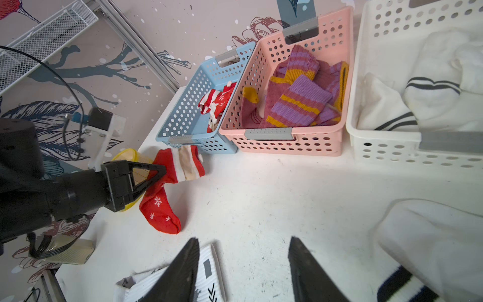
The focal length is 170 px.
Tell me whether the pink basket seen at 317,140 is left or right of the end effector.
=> right
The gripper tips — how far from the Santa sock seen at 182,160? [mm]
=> That's about 288 mm.
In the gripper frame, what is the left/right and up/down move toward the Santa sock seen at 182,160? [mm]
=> It's 128 mm left and 90 mm down in the gripper's frame.
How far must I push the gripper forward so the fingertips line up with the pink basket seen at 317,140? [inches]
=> About 7 in.
